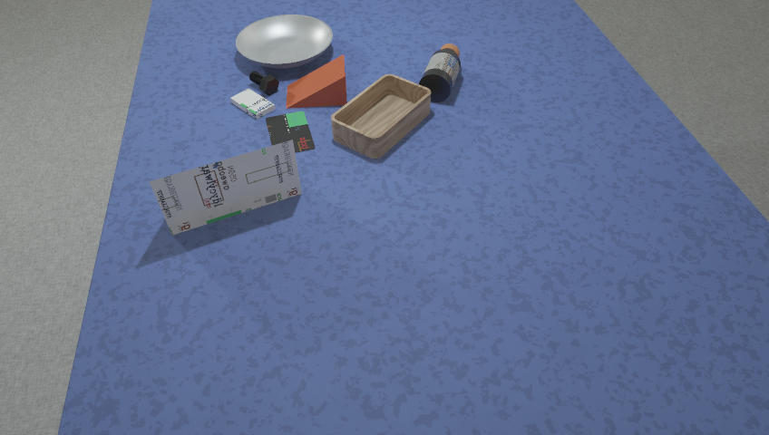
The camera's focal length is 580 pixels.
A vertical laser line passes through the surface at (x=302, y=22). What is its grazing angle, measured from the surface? 40°
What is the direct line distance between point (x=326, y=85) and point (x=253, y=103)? 10.6 cm
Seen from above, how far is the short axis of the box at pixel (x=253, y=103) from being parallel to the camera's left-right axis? 45°
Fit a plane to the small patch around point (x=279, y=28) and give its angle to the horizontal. 40°
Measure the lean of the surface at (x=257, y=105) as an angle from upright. 90°
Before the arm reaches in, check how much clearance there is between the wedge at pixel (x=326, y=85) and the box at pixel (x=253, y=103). 1.4 cm
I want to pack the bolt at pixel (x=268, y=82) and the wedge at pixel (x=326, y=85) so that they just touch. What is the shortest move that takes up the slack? 1.4 cm
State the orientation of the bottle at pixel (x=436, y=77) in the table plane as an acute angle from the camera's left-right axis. 73°
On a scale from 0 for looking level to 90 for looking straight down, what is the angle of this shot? 46°
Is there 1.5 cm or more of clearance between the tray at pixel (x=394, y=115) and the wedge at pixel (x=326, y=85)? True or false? true
